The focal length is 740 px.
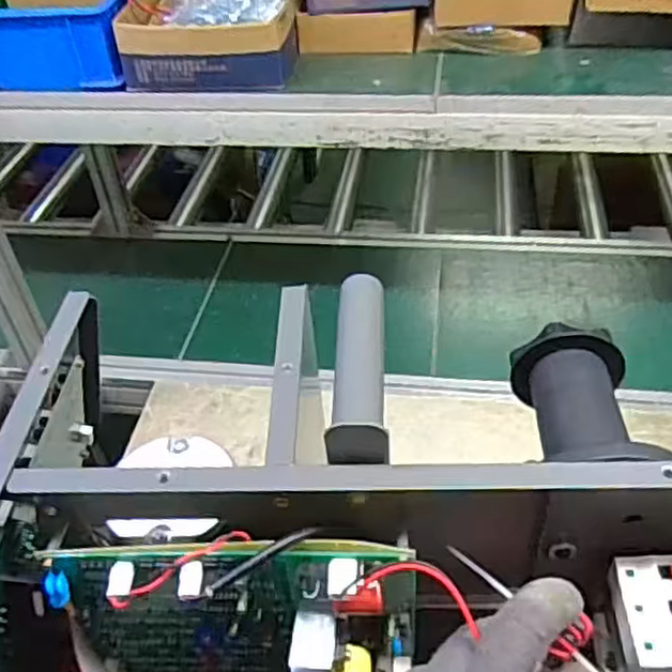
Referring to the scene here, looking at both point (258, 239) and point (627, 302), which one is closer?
point (627, 302)

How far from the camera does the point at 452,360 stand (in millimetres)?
1049

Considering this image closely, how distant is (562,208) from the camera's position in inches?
80.18

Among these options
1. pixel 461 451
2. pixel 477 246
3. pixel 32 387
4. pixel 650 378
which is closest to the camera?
pixel 32 387

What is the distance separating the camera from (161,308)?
1163mm

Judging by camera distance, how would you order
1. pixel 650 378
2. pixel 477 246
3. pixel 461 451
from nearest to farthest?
1. pixel 461 451
2. pixel 650 378
3. pixel 477 246

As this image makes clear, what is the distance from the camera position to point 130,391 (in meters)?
1.02

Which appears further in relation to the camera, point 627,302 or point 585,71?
point 627,302

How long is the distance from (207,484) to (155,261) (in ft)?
3.05

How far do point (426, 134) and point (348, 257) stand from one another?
0.48 metres

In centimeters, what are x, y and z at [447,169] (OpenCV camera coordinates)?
(23.7, -35.2, 157.0)

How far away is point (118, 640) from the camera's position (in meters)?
0.41

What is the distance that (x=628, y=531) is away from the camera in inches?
15.56

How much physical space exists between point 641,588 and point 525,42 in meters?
0.62

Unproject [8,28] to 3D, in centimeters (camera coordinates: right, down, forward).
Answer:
(-35.4, -33.2, 79.9)

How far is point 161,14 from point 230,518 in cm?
63.8

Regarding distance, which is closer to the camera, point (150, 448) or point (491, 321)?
point (150, 448)

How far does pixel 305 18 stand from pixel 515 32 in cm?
23.2

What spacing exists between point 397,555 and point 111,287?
0.94 m

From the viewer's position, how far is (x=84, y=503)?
15.42 inches

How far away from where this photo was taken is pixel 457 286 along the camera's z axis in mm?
1181

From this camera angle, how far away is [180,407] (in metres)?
1.00

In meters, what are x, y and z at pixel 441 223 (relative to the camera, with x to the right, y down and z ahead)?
(0.227, -0.243, 1.598)
